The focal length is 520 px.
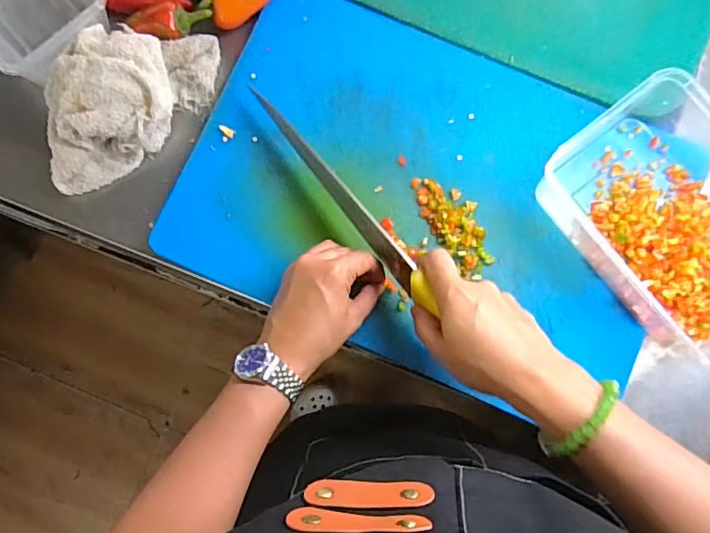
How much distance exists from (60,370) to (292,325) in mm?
1136

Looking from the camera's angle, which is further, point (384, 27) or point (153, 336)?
point (153, 336)

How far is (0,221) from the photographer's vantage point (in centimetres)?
114.3

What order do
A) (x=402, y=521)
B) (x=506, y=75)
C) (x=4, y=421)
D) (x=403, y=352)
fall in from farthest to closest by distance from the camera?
(x=4, y=421) > (x=506, y=75) > (x=403, y=352) > (x=402, y=521)

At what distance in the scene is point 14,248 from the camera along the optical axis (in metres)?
1.195

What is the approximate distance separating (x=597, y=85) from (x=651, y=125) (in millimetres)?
63

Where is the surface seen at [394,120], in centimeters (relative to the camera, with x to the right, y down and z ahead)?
(3.5, -13.6, 51.2)

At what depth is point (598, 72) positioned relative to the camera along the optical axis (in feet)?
1.715

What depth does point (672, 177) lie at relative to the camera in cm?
50.7

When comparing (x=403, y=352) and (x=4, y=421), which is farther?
(x=4, y=421)

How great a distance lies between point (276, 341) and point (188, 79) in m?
0.288

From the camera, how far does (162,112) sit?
1.604 feet

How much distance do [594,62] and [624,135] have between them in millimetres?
75

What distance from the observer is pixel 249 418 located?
0.358m

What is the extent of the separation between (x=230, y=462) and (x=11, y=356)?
1168mm

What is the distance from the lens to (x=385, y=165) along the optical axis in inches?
19.87

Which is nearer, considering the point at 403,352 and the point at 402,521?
the point at 402,521

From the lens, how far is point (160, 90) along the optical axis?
48.4cm

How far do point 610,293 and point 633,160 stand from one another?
0.129 meters

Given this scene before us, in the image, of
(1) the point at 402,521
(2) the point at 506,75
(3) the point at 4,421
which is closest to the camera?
(1) the point at 402,521

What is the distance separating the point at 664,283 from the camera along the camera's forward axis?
47.5 cm

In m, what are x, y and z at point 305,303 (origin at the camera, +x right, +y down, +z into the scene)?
(-0.039, 0.030, 0.401)

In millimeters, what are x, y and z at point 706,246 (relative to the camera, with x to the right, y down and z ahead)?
(311, -15, 490)
